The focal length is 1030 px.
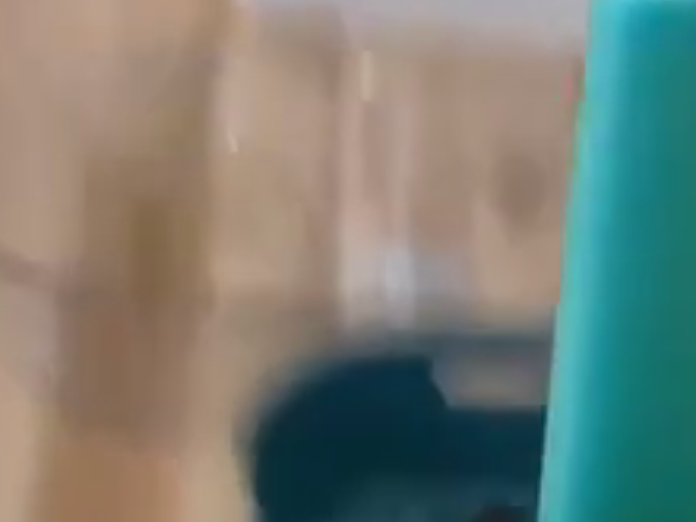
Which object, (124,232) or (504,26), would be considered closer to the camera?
(124,232)

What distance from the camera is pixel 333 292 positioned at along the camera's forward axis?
1.156 ft

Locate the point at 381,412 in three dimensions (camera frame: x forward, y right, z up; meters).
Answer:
(0.280, 0.010, -0.042)

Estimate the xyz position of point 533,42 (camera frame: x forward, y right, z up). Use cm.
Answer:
(42.1, 7.6, 8.8)

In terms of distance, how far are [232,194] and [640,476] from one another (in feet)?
0.979

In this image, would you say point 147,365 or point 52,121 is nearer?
point 147,365

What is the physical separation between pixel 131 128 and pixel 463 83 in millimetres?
124

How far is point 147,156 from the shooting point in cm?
37.9

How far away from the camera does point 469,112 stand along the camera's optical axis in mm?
399

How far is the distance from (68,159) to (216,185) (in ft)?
0.166

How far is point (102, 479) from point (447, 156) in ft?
0.550

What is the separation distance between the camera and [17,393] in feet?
1.074

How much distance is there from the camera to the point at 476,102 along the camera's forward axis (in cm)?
40.1

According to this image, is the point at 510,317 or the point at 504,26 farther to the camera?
the point at 504,26

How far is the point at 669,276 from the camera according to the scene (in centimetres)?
8.6

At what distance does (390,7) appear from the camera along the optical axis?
426mm

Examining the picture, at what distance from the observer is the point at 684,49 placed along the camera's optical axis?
0.289ft

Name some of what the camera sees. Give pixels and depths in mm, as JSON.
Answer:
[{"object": "teal spoon handle", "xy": [627, 400], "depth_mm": 85}]
